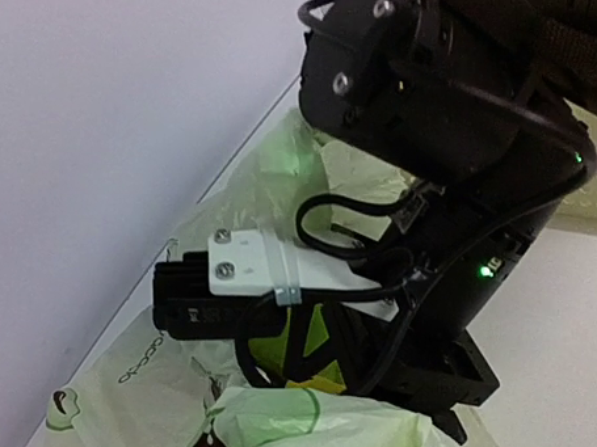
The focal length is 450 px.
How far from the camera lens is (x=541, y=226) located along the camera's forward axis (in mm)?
160

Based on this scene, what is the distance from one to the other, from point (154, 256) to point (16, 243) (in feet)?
0.647

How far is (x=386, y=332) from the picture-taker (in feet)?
0.543

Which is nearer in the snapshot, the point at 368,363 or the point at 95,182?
the point at 368,363

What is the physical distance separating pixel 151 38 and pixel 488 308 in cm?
51.3

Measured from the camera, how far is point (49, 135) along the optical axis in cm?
44.7

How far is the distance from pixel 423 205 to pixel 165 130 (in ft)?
1.584

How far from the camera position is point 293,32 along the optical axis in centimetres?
77.9

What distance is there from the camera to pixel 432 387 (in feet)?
0.552

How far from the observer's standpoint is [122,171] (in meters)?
0.532

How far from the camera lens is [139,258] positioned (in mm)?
566

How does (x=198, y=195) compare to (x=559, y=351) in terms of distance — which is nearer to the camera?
(x=559, y=351)

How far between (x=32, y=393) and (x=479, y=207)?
1.744 ft

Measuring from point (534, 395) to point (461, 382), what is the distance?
141 millimetres

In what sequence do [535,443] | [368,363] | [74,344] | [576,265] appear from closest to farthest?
[368,363] → [535,443] → [576,265] → [74,344]

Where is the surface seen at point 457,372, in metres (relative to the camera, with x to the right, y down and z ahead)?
(0.068, 0.062, 0.174)

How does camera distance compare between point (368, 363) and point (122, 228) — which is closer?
point (368, 363)

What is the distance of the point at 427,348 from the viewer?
0.575 ft

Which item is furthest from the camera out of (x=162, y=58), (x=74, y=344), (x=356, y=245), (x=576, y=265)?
(x=162, y=58)

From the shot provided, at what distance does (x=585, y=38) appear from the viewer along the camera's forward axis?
0.127 metres

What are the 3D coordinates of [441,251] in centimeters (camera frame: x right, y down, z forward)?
(5.4, 1.0, 16.1)

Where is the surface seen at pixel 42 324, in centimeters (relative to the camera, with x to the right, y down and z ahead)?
(-30.2, 11.8, 45.9)

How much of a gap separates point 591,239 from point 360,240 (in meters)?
0.253
